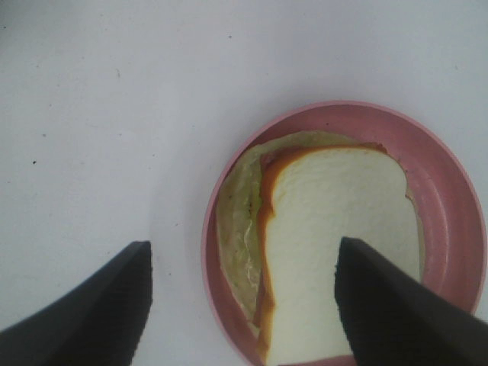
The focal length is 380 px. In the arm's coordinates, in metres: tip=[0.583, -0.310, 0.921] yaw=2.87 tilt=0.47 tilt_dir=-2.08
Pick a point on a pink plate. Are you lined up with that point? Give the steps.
Pink plate: at (444, 196)
Spot straight below the gripper: (214, 232)
Gap right in the image ≈ 0.177 m
Gap up in the image ≈ 0.027 m
Image right, in the arm's axes = (cos(yaw), sin(yaw)) = (cos(2.87), sin(2.87)) = (-0.963, 0.268)
Image up, in the arm's axes = (-sin(yaw), cos(yaw)) = (-0.268, -0.963)
Move = gap right · image right + gap up · image up = 0.177 · (-0.963, 0.268) + 0.027 · (-0.268, -0.963) = (-0.178, 0.021) m
Target = tip + move = (0.583, -0.310) + (-0.178, 0.021) = (0.405, -0.289) m
Distance to move = √((-0.178)² + 0.021²) = 0.179 m
Lined up (within 0.02 m)? 0.179 ≥ 0.02, so no
